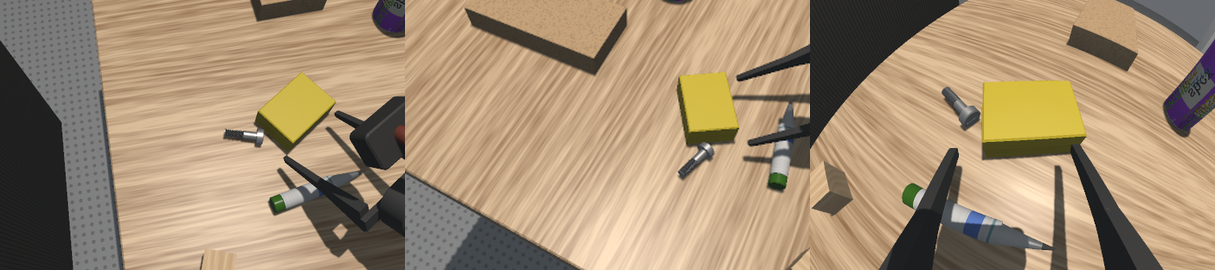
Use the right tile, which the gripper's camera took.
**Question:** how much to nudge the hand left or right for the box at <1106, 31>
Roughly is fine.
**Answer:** 5 inches right

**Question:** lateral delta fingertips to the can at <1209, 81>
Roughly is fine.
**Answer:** 8 inches right

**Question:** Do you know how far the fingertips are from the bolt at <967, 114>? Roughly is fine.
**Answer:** around 2 inches

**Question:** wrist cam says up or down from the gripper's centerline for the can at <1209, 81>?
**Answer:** up

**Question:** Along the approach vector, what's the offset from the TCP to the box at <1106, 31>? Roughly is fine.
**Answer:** around 6 inches

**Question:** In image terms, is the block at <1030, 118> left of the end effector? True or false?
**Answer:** false

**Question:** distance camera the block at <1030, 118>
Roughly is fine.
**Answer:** around 5 inches

